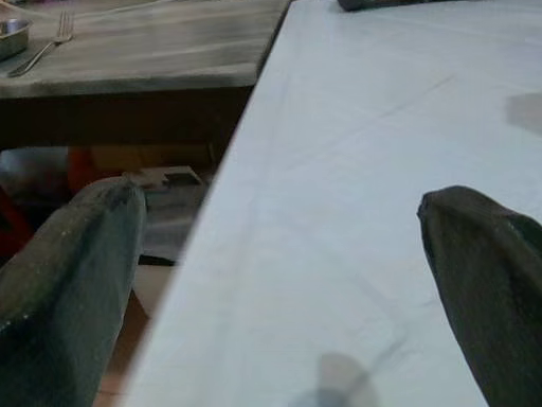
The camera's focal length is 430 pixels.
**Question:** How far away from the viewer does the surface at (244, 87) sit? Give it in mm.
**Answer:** 413mm

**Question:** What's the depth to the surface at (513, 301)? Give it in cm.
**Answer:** 7.0cm

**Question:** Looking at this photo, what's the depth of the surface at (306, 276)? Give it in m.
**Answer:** 0.175m

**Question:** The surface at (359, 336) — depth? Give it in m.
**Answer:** 0.150m

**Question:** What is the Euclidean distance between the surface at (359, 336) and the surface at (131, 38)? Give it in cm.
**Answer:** 52.8cm

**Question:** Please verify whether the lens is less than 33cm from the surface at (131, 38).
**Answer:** nope

